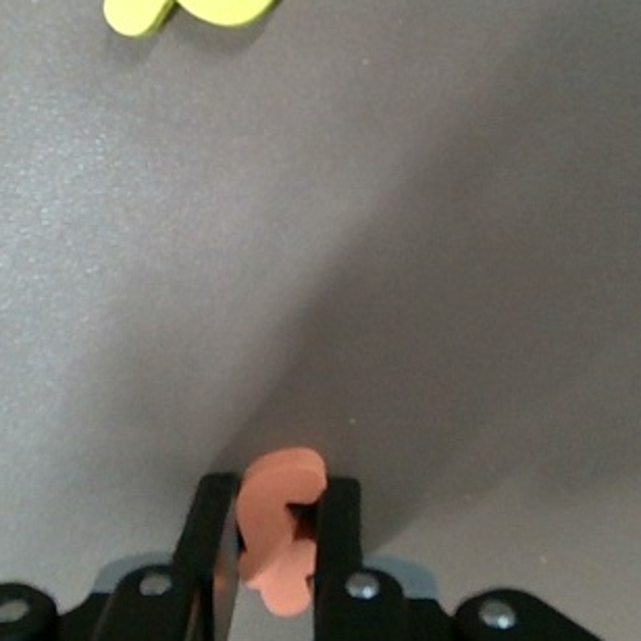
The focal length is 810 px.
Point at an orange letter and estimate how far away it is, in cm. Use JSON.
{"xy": [277, 519], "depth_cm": 15.3}
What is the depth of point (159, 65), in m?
0.14
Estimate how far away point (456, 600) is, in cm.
16.3
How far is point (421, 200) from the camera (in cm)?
14.8
